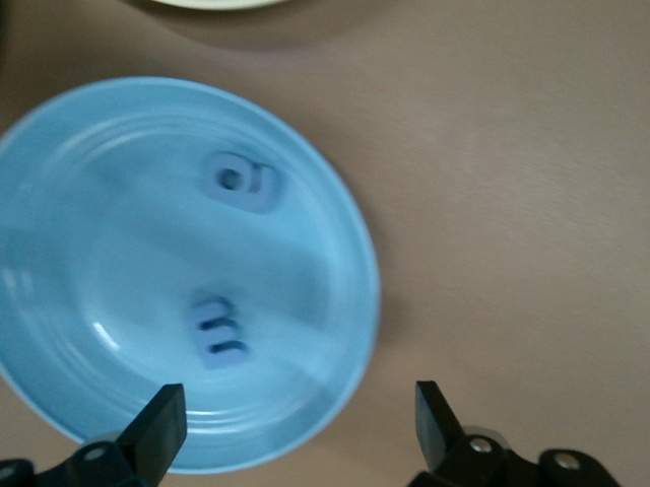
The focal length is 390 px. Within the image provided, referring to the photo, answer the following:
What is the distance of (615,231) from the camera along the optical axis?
19.5 centimetres

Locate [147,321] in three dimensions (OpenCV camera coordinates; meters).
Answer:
(-0.097, 0.041, 0.211)

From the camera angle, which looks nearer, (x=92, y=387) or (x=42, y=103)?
(x=42, y=103)

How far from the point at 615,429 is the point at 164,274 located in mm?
266

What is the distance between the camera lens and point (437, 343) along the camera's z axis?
0.214 m

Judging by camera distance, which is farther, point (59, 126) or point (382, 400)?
point (382, 400)

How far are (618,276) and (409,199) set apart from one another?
116 mm

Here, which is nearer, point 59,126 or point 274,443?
point 59,126

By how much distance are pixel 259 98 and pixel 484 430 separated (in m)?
0.211

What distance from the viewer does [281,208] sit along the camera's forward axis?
0.629 ft

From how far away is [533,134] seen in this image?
186 millimetres

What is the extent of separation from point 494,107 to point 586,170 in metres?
0.056

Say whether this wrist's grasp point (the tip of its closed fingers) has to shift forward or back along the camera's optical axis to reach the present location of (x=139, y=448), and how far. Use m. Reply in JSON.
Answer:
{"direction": "back", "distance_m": 0.050}

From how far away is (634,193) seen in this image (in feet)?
0.625

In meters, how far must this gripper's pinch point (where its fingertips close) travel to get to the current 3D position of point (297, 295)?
0.052

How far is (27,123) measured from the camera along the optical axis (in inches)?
6.41

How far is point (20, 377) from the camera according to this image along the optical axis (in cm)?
20.3

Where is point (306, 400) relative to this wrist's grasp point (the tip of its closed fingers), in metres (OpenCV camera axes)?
(0.000, 0.022, 0.042)

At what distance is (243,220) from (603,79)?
18.1 cm

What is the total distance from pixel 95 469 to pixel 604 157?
23.3 centimetres

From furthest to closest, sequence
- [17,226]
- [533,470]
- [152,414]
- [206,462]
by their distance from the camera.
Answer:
[206,462]
[17,226]
[152,414]
[533,470]

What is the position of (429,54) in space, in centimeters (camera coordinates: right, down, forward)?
(4.7, -8.8, 17.9)

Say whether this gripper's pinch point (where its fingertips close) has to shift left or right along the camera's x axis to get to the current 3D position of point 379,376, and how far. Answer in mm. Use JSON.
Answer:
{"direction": "right", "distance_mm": 40}

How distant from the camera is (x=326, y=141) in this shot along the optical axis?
0.623ft

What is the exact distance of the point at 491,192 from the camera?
193 millimetres

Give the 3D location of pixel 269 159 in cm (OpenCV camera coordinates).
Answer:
(-2.7, -4.0, 18.3)

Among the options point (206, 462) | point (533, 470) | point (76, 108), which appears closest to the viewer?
point (533, 470)
